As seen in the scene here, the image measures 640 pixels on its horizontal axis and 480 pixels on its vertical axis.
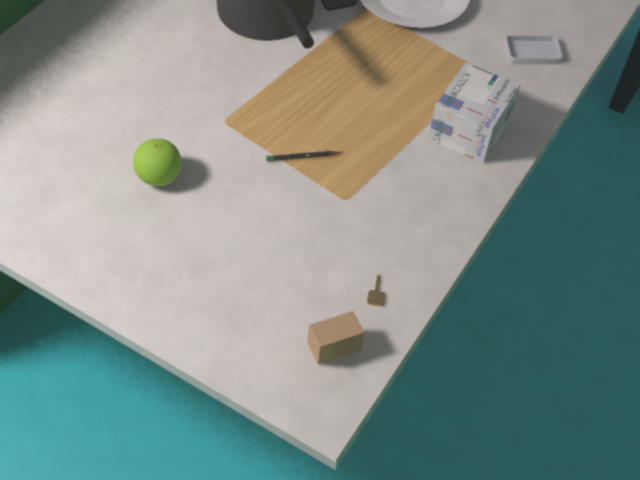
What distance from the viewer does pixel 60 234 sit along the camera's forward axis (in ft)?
5.361

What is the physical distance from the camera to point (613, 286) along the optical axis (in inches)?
99.55

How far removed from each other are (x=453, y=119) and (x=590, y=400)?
0.909 metres

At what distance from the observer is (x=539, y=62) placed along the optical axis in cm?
194.9

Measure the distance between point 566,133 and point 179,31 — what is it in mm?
1327

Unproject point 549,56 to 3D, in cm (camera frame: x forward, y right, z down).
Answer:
(196.5, 44.8, -35.8)

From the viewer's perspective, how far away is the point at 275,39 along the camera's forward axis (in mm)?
1950

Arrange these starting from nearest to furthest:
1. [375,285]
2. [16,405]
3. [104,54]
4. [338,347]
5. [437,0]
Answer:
1. [338,347]
2. [375,285]
3. [104,54]
4. [437,0]
5. [16,405]

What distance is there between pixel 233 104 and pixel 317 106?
15.4 centimetres

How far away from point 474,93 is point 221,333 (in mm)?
625

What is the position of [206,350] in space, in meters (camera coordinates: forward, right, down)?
(1.517, -0.171, 0.167)

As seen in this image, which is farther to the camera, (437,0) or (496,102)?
(437,0)

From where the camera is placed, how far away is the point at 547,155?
2793mm

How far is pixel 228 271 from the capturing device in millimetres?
1609

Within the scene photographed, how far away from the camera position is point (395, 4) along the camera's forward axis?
6.664 feet

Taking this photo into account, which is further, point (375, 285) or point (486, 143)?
point (486, 143)

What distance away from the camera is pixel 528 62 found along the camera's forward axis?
1.948 metres
